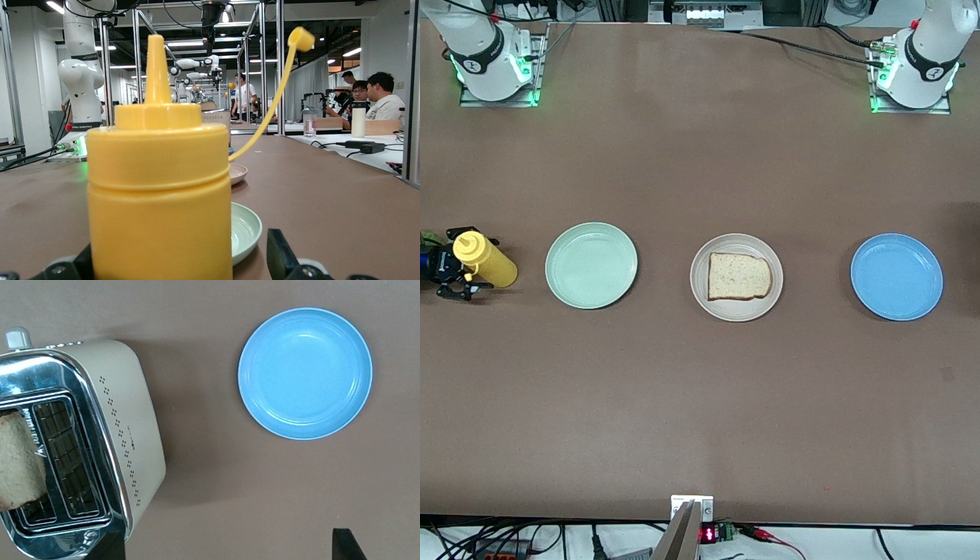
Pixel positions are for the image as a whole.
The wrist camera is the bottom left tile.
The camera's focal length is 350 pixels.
Would a 60 cm advance of the TCP along its approach vector fall short of the toaster at (128, 428)?
(1) No
(2) Yes
1

How far sideways must you move the gripper to be aligned with the toaster at (128, 428)?
(1) 14.7 cm to the left
(2) 14.7 cm to the right
1

Determine how far the end effector tips are from the slice at (1, 464).
(1) 20.5 cm
(2) 32.4 cm
2

